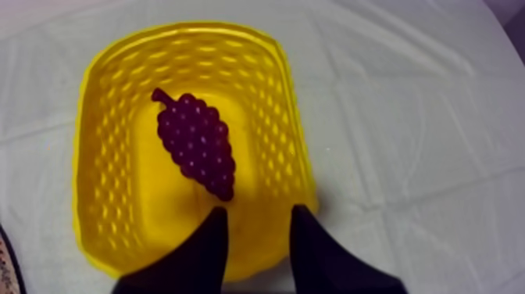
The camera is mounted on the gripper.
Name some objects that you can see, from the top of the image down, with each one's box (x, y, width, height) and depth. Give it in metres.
1. yellow plastic basket: [73, 23, 245, 258], 0.276 m
2. purple toy grapes: [152, 88, 84, 113], 0.272 m

